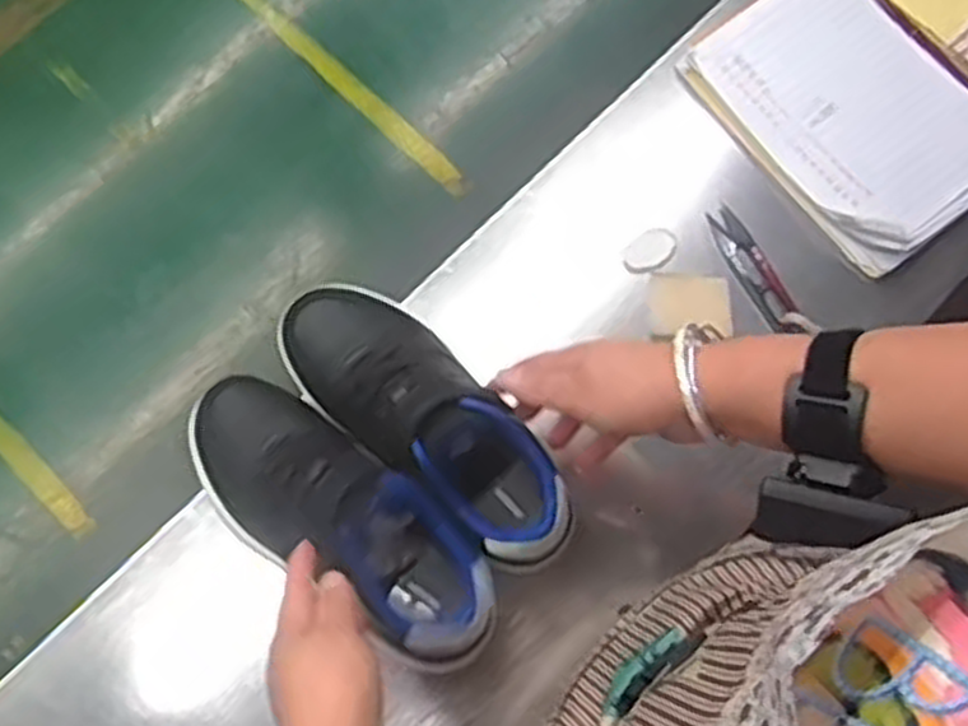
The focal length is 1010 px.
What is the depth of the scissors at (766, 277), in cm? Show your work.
Edge pixels: (709, 212), (800, 333)
Real size across the view ≈ 10.4 cm
Size in the image = √((800 - 709)² + (333 - 212)²) = 151 px
Depth = focal length × real size / size in the image = 1010 × 10.4 / 151 = 69.6 cm
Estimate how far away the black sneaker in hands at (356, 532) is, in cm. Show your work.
Edge pixels: (191, 411), (491, 631)
Real size across the view ≈ 21.7 cm
Size in the image = √((491 - 191)² + (631 - 411)²) = 372 px
Depth = focal length × real size / size in the image = 1010 × 21.7 / 372 = 58.9 cm
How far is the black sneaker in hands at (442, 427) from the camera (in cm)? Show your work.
Edge pixels: (299, 296), (560, 549)
Real size across the view ≈ 21.8 cm
Size in the image = √((560 - 299)² + (549 - 296)²) = 363 px
Depth = focal length × real size / size in the image = 1010 × 21.8 / 363 = 60.7 cm
